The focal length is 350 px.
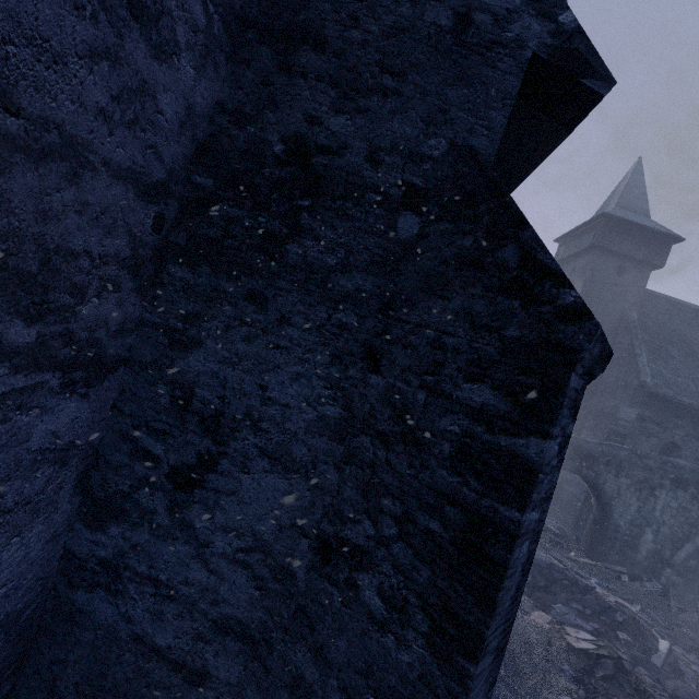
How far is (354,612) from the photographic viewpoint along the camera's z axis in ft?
8.12

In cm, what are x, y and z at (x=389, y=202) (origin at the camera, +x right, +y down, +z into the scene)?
(33, -123, 292)

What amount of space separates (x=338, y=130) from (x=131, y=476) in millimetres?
3445

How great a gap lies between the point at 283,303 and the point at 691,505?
52.2ft

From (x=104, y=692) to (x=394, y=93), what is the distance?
567cm

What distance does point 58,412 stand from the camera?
8.12ft

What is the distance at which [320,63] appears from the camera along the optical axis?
297cm

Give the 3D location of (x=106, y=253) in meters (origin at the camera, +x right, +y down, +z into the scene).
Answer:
(-1.69, -0.66, 2.43)

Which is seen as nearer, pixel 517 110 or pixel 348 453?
pixel 348 453

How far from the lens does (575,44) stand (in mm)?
2859

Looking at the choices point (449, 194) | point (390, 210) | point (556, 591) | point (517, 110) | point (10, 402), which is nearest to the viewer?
point (10, 402)

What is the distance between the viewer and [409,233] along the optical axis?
291 cm

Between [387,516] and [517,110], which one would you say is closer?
[387,516]

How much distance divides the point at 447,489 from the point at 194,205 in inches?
118

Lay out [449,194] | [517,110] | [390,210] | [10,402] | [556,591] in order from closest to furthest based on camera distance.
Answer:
[10,402] < [449,194] < [390,210] < [517,110] < [556,591]

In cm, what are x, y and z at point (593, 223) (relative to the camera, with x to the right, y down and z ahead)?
(1318, -681, 1888)

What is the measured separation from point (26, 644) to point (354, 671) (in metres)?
2.85

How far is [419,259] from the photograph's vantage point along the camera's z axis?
2.77 metres

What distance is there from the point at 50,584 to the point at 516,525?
3.80 m

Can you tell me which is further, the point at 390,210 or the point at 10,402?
the point at 390,210

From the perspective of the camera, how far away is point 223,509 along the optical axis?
2961mm

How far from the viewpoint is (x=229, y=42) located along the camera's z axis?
9.68 ft

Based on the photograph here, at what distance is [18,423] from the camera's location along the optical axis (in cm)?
219
